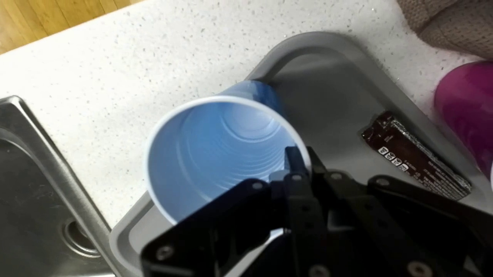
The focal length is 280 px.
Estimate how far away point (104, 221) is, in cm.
39.6
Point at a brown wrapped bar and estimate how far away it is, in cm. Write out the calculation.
Position in the image: (416, 156)
Edges: (371, 121), (459, 199)
Size in pixels = sqrt((459 - 371)^2 + (199 - 121)^2) = 118 px
Physical size ≈ 11.8 cm
Depth = focal length * physical size / size in pixels = 280 * 11.8 / 118 = 28.0 cm
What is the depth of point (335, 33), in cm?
25.1
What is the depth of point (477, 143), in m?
0.20
